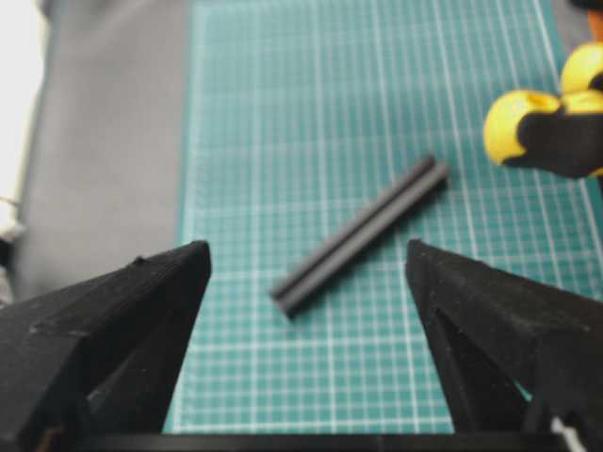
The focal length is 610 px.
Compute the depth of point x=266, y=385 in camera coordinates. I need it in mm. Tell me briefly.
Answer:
The camera sees point x=266, y=385 at a depth of 378 mm.
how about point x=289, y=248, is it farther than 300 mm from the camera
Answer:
Yes
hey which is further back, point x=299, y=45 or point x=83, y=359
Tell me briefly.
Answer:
Of point x=299, y=45 and point x=83, y=359, the more distant from the viewpoint is point x=299, y=45.
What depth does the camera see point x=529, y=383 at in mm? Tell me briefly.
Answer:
The range from the camera to point x=529, y=383 is 90 mm.
